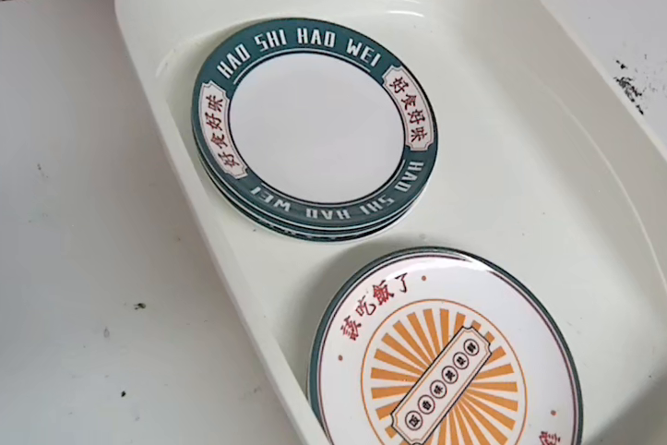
the green-rimmed round white plate at (314,111) breadth: 180mm
distance camera to the green-rimmed round white plate at (314,111): 475mm
